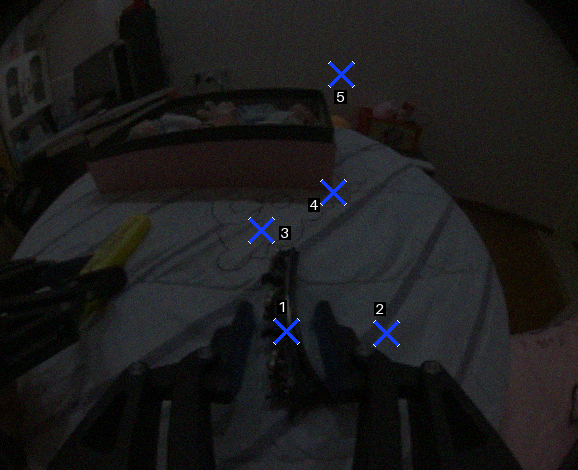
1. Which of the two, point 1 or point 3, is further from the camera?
point 3
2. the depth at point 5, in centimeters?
103.5
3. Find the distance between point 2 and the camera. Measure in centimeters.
10.6
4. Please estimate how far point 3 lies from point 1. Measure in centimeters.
8.0
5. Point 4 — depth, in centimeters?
19.9
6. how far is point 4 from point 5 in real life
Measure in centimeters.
121.8
